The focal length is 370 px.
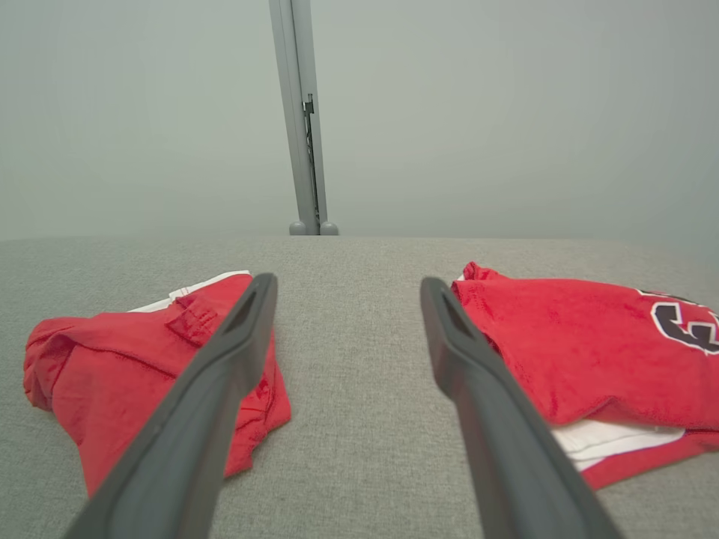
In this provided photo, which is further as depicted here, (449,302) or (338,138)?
(338,138)

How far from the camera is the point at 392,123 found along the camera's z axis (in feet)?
2.19

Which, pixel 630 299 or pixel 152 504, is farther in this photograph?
pixel 630 299

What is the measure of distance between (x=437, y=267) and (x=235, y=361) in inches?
13.82

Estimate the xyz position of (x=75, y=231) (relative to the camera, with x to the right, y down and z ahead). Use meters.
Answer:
(-0.728, -0.097, 0.910)

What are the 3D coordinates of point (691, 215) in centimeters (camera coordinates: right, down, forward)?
(62.4, -10.1, 68.0)

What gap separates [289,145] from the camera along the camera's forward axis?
0.72 meters

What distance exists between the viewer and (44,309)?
1.197 feet

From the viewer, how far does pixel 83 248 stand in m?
0.50

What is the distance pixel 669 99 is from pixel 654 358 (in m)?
0.56

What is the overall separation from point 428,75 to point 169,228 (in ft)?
2.18

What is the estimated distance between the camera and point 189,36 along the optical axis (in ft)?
2.06

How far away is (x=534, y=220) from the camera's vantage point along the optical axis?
73.2 cm

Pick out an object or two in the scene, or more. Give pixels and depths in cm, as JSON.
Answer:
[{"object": "garment", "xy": [100, 374], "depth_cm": 20.5}]

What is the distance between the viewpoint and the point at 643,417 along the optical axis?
8.59 inches

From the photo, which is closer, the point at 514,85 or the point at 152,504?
the point at 152,504

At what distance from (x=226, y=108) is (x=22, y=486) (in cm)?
65.1

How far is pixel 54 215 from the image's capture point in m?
0.89
